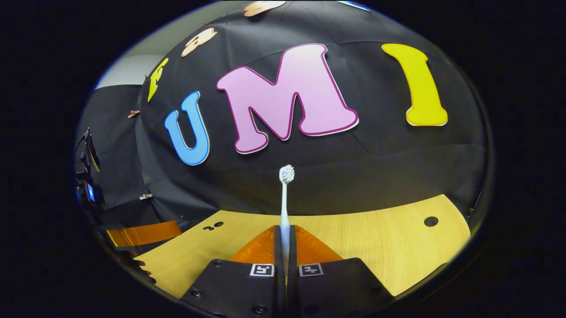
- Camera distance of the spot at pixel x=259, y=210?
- roughly 0.613m
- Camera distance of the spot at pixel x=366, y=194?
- roughly 0.380m
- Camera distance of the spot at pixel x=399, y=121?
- roughly 0.256m
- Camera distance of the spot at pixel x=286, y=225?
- roughly 0.125m
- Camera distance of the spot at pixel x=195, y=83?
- roughly 0.380m
